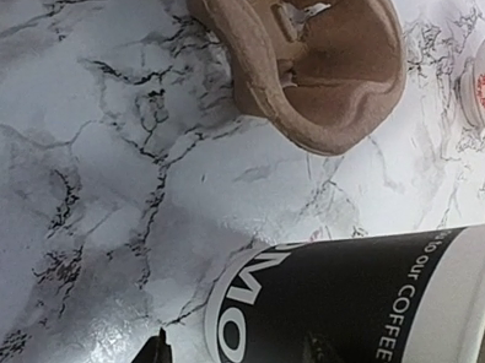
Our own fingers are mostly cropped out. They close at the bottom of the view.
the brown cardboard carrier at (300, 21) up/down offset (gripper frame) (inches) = up by 2.3
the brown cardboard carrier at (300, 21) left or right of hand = right
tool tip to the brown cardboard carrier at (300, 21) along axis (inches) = 5.7
